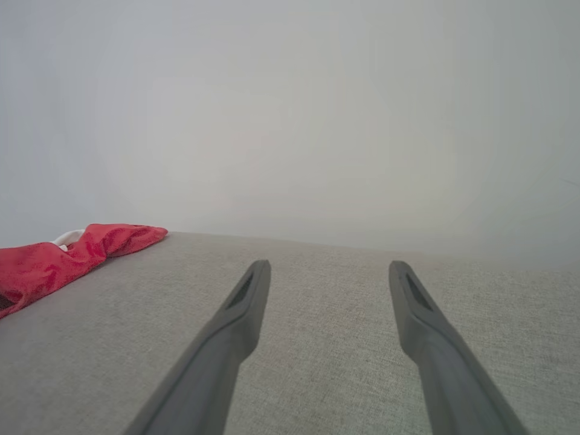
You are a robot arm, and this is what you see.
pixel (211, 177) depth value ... 0.610 m
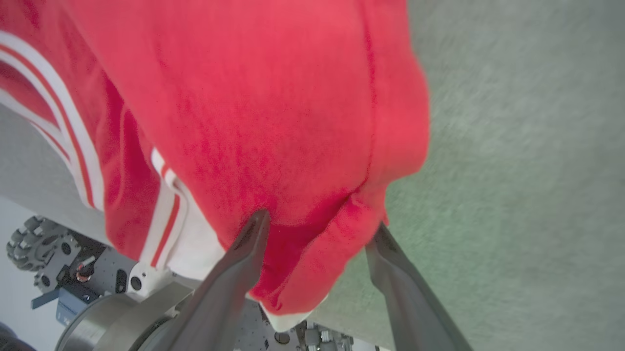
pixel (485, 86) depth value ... 0.103 m
